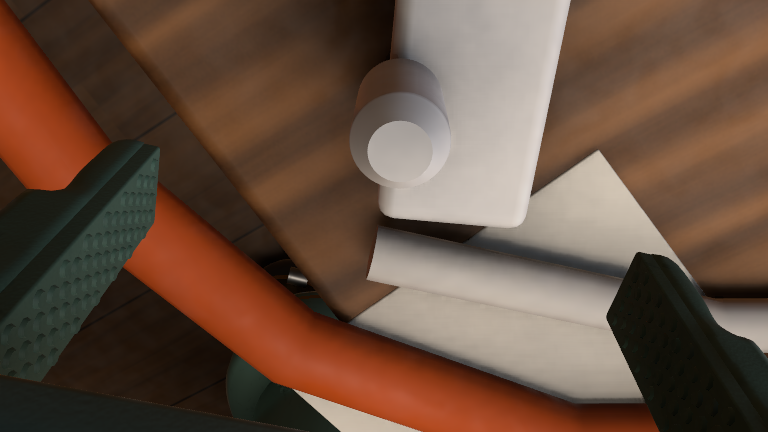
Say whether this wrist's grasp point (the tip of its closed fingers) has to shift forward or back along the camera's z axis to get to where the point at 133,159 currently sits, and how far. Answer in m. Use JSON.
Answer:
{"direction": "back", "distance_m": 0.018}

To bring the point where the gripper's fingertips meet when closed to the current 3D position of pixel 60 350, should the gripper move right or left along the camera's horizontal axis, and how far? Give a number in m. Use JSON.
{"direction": "left", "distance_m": 0.057}

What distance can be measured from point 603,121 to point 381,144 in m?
0.142

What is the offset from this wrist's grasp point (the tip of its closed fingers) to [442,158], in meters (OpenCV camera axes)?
(0.018, -0.025, 0.075)

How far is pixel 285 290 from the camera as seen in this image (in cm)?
34.9

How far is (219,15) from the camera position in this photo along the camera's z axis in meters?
0.294

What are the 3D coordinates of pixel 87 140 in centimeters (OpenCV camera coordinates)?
(-13.6, -3.5, 29.9)

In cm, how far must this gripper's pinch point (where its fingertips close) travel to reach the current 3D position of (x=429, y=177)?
8.2

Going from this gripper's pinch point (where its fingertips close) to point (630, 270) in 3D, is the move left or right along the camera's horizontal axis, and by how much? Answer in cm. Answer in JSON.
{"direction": "right", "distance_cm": 5.5}

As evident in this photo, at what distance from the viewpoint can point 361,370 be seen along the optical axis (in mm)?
343

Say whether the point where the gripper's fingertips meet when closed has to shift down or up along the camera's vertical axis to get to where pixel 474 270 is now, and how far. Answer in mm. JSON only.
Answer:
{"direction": "down", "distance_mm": 22}

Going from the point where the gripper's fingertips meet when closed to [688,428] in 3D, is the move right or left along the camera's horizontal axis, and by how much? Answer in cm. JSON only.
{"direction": "right", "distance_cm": 5.3}

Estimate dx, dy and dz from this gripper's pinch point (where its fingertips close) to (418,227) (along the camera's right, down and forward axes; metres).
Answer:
(0.015, 0.001, 0.186)

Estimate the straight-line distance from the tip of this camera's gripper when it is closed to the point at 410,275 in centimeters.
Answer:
16.5

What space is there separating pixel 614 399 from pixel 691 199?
0.131 metres

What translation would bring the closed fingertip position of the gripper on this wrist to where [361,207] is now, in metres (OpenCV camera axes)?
(-0.014, -0.009, 0.182)

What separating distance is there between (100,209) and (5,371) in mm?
34

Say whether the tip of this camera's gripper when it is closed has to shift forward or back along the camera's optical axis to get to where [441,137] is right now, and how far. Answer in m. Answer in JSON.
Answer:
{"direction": "forward", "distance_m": 0.070}

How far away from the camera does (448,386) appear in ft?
1.156

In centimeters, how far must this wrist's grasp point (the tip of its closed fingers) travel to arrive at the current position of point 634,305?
5.7
